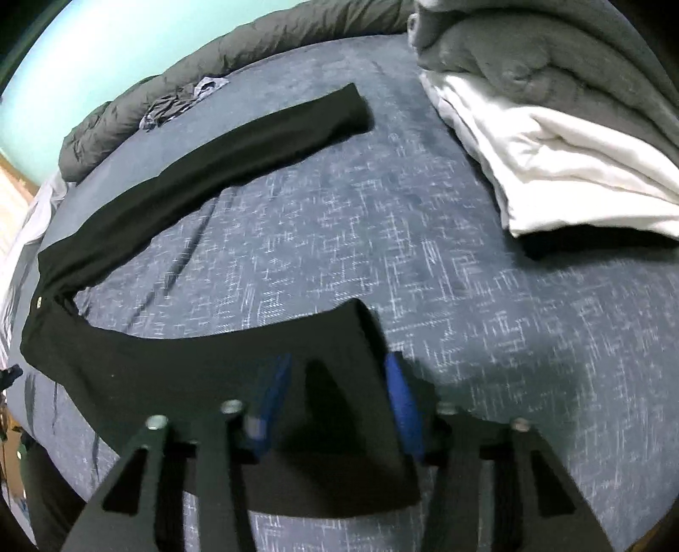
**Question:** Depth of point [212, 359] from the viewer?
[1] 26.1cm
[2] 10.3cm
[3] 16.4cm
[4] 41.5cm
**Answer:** 3

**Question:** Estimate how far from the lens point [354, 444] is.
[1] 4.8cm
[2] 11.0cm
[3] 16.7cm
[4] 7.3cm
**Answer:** 2

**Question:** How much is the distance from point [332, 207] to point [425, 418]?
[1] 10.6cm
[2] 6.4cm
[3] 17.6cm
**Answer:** 3

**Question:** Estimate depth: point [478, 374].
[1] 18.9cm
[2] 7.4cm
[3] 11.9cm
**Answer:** 3

